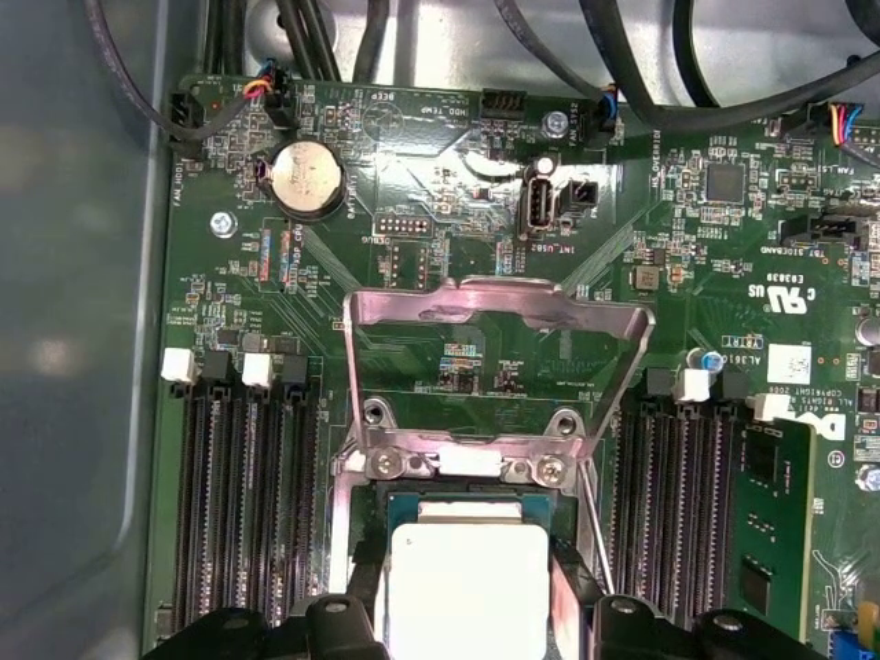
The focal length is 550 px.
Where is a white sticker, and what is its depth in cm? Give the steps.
Pixel: (787, 363)
Edges: (767, 364), (810, 364)
Size in pixels = 810 − 767 = 43 px
Physical size ≈ 1.3 cm
Distance from the camera = focal length × physical size ÷ size in pixels = 550 × 1.3 ÷ 43 = 16.6 cm
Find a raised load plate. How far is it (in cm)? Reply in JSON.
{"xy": [495, 301], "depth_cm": 15.9}
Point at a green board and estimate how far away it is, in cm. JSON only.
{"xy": [414, 165], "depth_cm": 15.9}
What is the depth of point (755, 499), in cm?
14.5
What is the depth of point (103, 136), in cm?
12.9
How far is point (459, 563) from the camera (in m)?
0.143
